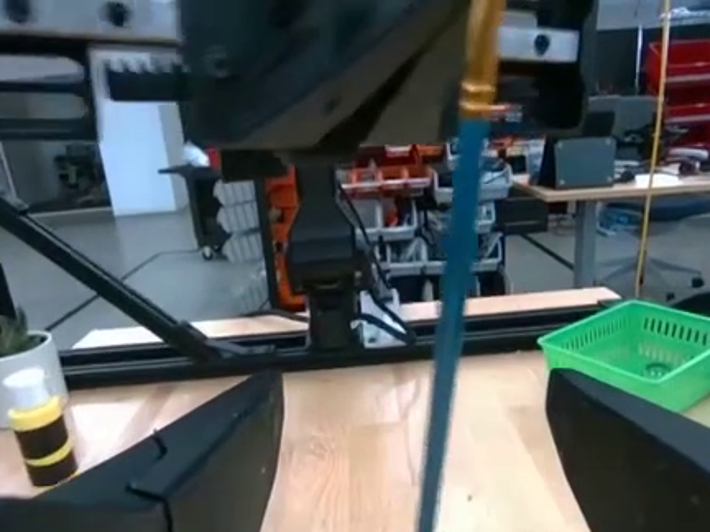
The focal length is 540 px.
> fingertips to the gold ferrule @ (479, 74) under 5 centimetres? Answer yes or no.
no
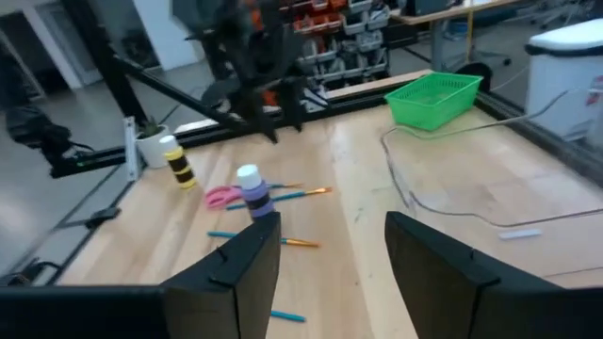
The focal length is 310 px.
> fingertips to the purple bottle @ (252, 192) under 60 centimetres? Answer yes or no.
yes
